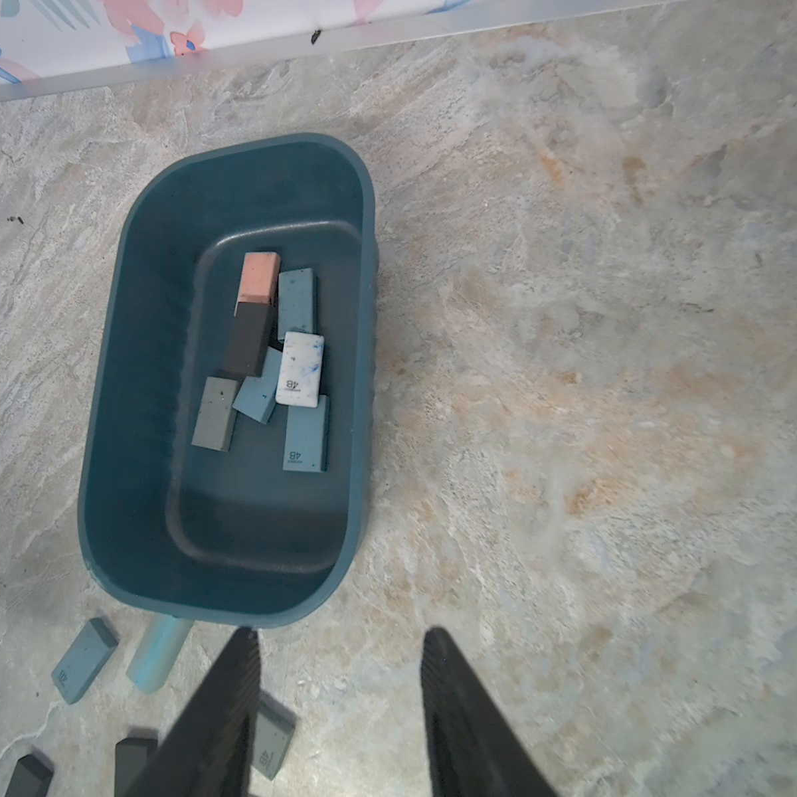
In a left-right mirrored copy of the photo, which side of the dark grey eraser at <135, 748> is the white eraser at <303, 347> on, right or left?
left

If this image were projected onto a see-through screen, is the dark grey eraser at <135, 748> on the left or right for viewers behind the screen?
right

